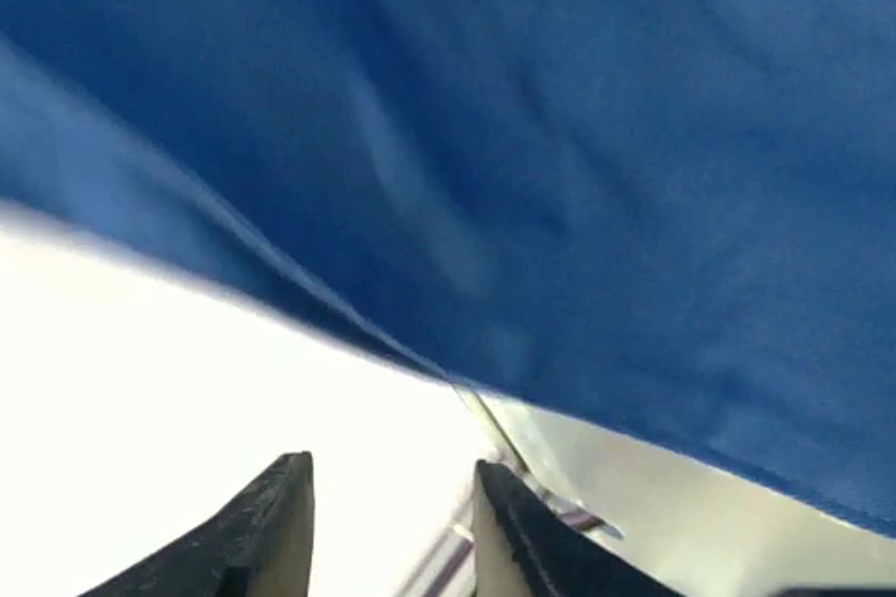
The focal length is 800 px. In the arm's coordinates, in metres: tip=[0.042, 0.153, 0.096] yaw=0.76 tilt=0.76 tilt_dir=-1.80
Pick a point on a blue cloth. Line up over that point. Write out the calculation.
Blue cloth: pixel (729, 180)
Spot straight below the gripper: (625, 171)
Error right in the image ≈ 0.018 m
Error up in the image ≈ 0.009 m
Image right, in the arm's axes = (cos(yaw), sin(yaw)) = (cos(0.76), sin(0.76)) = (0.725, 0.689)
Image up, in the arm's axes = (-sin(yaw), cos(yaw)) = (-0.689, 0.725)
Move = error right * image right + error up * image up = 0.018 * (0.725, 0.689) + 0.009 * (-0.689, 0.725) = (0.007, 0.019) m
Goal = tip + move = (0.042, 0.153) + (0.007, 0.019) = (0.049, 0.172) m
Length of the move = sqrt(0.007^2 + 0.019^2) = 0.02025 m
Lined up to begin with (within 0.02 m)? 0.02025 >= 0.02, so no
